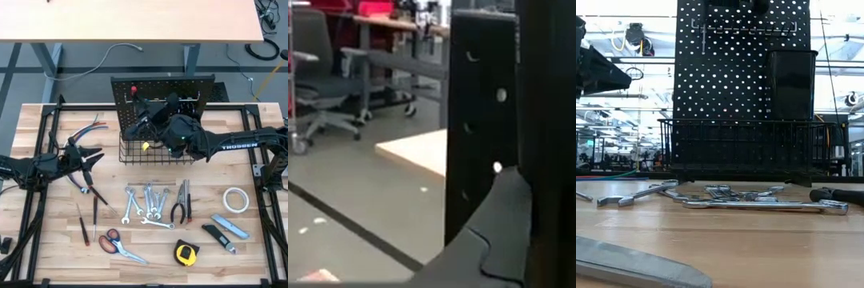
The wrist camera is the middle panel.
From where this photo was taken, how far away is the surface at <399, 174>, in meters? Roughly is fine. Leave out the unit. 3.20
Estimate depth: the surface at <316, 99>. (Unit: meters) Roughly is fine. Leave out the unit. 3.72
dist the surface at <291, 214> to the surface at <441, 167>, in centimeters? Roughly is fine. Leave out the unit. 167
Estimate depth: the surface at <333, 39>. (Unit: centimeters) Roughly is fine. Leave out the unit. 397
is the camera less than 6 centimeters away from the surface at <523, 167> No
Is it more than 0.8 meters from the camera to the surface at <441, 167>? Yes
